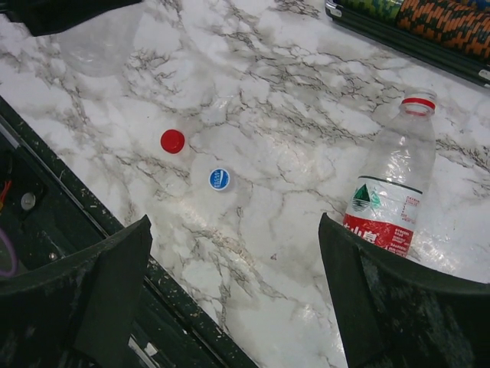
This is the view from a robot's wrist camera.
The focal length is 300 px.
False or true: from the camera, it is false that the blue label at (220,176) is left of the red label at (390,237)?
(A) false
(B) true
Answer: A
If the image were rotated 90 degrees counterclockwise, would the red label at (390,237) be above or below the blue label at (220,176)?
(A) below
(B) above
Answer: B
